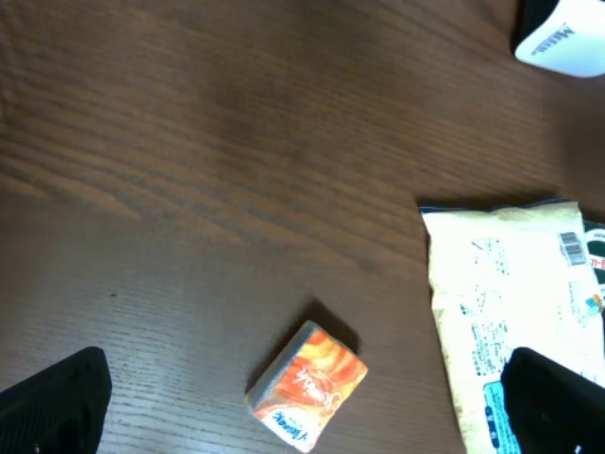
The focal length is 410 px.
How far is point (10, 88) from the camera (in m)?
0.268
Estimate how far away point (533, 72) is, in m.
0.345
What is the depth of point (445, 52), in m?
0.329
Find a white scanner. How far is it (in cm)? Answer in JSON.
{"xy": [584, 35], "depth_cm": 30.0}
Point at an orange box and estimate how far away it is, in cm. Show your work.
Location: (315, 372)
Opposite edges: (272, 430), (339, 341)
Apparent size = sqrt((339 - 272)**2 + (430 - 341)**2) = 111 px
Actual size ~ 7.3 cm
Distance = focal length * actual size / apparent size = 410 * 7.3 / 111 = 27.0 cm
